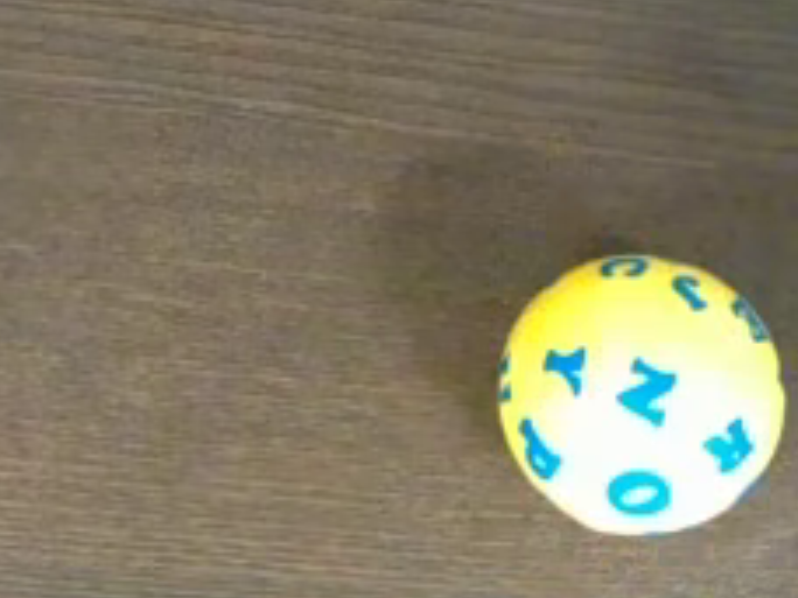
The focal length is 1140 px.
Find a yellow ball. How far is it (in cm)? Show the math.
Location: (642, 400)
Endpoints: (498, 395), (782, 395)
Apparent size = 782 − 498 = 284 px
Real size ≈ 6.2 cm
Depth = focal length × real size ÷ apparent size = 1140 × 6.2 ÷ 284 = 24.9 cm
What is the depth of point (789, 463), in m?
0.305
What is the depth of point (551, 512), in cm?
30.2
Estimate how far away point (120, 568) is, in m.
0.298
